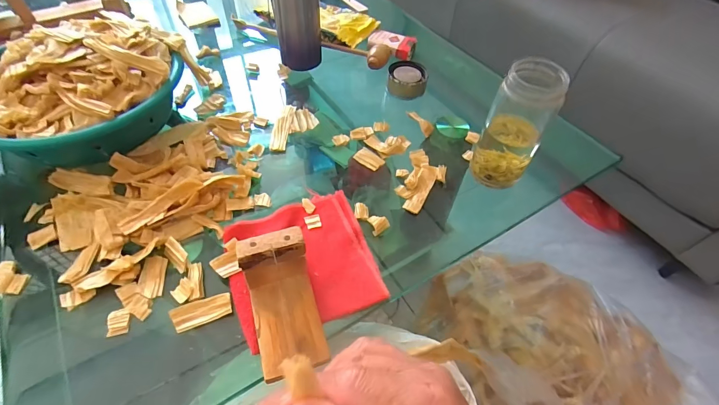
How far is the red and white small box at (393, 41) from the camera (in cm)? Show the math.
Edge pixels: (367, 39), (415, 50)
Actual size across the line of sight ≈ 9.3 cm
Size in pixels = √((415 - 367)² + (50 - 39)²) = 49 px
Focal length ≈ 360 px
Distance = focal length · actual size / size in pixels = 360 · 9.3 / 49 = 68.3 cm
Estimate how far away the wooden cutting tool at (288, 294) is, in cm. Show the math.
Edge pixels: (248, 237), (281, 377)
Actual size across the line of sight ≈ 13.1 cm
Size in pixels = √((281 - 248)² + (377 - 237)²) = 144 px
Distance = focal length · actual size / size in pixels = 360 · 13.1 / 144 = 32.8 cm
